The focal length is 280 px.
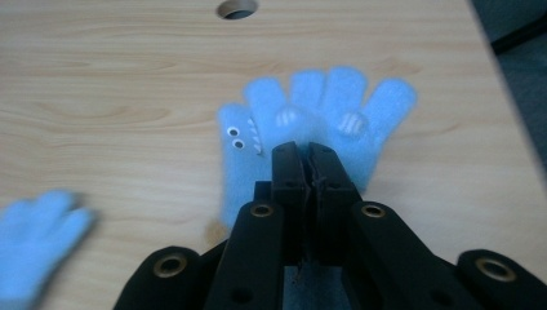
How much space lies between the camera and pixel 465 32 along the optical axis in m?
0.258

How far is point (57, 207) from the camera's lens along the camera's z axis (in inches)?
7.20

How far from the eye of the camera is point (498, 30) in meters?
1.102

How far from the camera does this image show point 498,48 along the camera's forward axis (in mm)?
1000

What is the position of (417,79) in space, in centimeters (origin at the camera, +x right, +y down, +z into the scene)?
(12.1, -6.3, 23.2)

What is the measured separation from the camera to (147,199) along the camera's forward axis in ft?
0.645

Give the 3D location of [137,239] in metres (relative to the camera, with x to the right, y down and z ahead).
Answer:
(-0.088, 0.055, 0.181)

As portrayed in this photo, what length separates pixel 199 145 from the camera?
218 millimetres

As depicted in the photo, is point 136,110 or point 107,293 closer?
point 107,293

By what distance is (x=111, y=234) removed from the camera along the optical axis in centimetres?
18.5

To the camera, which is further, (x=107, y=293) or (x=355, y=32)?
(x=355, y=32)

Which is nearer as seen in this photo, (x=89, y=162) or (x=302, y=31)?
(x=89, y=162)

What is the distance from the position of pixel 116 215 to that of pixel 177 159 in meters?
0.056

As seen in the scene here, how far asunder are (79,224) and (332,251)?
6.79 inches

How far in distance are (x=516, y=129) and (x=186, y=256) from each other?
23.8 centimetres

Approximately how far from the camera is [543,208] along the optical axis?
0.165 meters

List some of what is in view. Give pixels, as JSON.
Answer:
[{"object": "light blue glove", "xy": [323, 110]}]

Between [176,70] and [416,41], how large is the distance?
229mm
